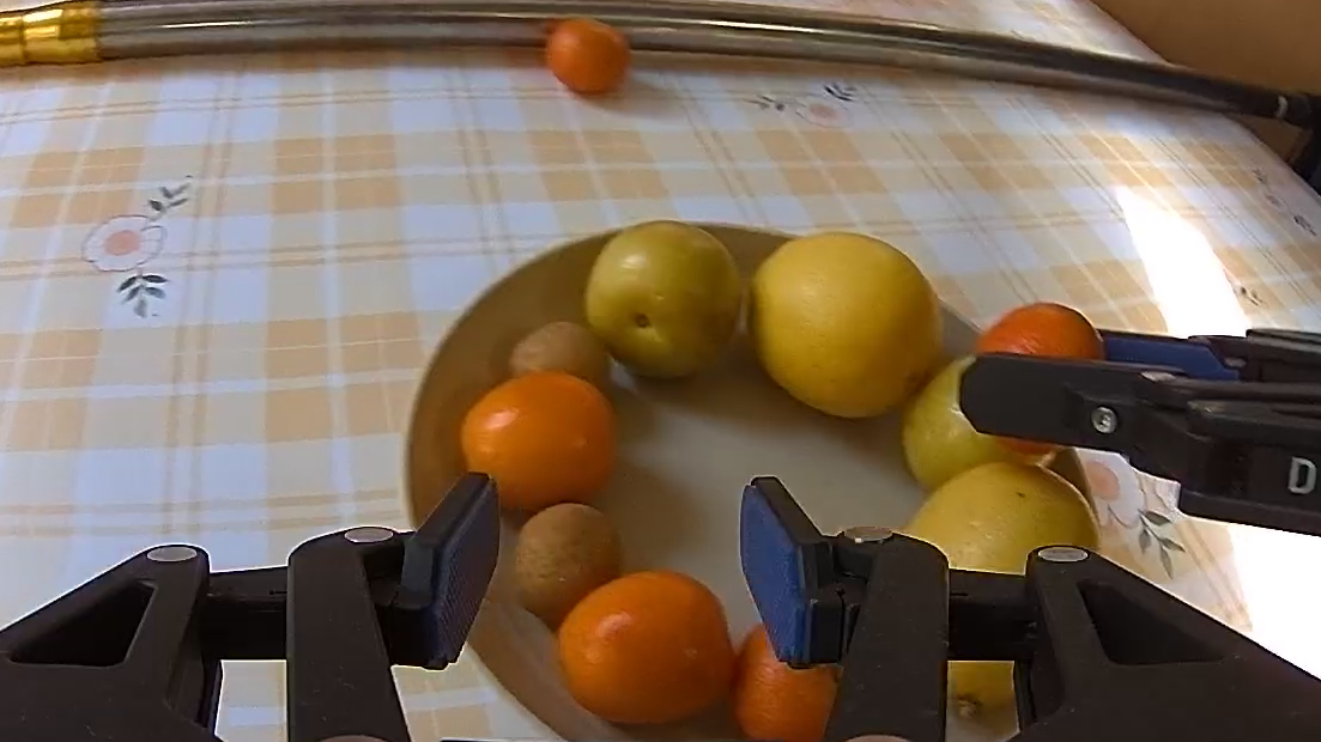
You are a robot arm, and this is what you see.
If the photo were mistakenly rotated 180 degrees and then flipped top-to-bottom, which side of centre would the tan plate at pixel x=425, y=432 be on, right or left?
Right

Assuming grippers parked at each side edge of the image and the closer one picks things up, will the right gripper pick up the tan plate at pixel x=425, y=432?
No

